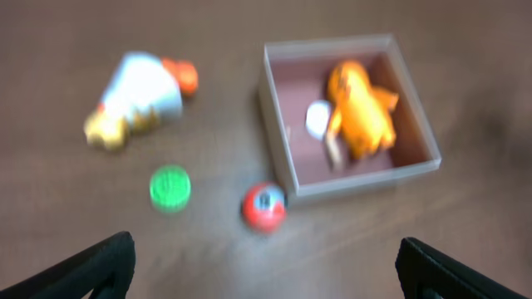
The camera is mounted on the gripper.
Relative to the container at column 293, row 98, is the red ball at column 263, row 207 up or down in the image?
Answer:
Down
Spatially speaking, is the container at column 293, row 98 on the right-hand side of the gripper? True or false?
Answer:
True
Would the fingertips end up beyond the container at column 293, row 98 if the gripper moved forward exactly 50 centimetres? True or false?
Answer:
True
